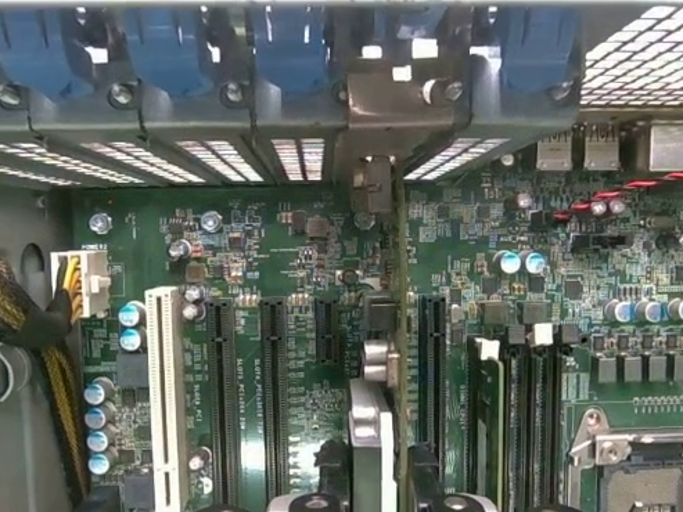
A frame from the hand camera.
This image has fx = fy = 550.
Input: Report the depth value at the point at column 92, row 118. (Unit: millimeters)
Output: Close to 102 mm.
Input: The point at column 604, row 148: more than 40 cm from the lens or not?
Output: nope
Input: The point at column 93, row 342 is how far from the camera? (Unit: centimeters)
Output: 21 cm from the camera.
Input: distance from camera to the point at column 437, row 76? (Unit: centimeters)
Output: The camera is 10 cm from the point at column 437, row 76.
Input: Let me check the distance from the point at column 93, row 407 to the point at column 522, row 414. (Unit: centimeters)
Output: It comes to 17 cm.
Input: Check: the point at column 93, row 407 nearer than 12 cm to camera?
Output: nope
